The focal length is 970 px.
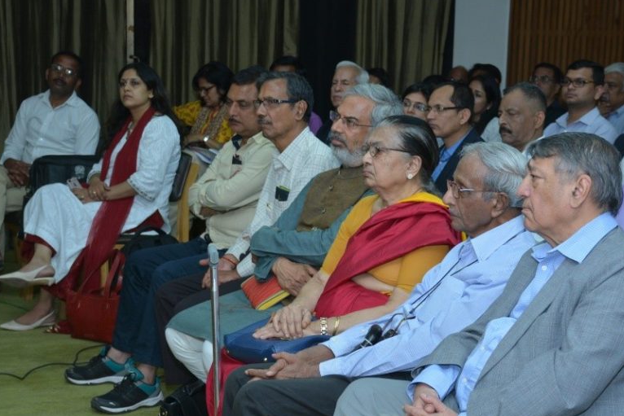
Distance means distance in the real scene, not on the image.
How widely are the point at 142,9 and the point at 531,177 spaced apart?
5.60 m

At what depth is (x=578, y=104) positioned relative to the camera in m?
5.64

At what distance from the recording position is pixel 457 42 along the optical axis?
8.04 meters

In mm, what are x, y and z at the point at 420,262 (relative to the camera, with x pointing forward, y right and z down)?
(2983, 334, 168)

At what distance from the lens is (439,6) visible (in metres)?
7.96

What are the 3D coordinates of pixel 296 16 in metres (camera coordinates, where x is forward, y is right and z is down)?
(7.64, -0.12, -1.49)

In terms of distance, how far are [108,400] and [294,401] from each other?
1640mm

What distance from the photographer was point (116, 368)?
4.32 metres

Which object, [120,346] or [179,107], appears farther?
[179,107]

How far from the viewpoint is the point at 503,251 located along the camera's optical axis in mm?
2651

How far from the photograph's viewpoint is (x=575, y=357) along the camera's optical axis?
2.09 m

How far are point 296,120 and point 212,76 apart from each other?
2452mm

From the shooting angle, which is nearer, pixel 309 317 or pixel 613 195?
pixel 613 195

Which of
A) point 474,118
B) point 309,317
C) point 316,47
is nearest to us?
point 309,317

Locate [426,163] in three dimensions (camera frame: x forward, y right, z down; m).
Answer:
(3.18, 0.37, -0.15)

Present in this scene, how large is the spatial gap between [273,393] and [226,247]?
6.18 ft

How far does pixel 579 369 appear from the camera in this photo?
2.09 meters

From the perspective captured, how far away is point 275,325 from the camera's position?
10.1ft

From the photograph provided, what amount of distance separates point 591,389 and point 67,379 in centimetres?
282

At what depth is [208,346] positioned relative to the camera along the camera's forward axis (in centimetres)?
335

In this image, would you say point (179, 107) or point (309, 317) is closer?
point (309, 317)

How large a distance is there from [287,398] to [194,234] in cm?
351

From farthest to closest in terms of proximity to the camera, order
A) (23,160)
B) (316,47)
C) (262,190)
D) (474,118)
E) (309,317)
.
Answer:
1. (316,47)
2. (23,160)
3. (474,118)
4. (262,190)
5. (309,317)
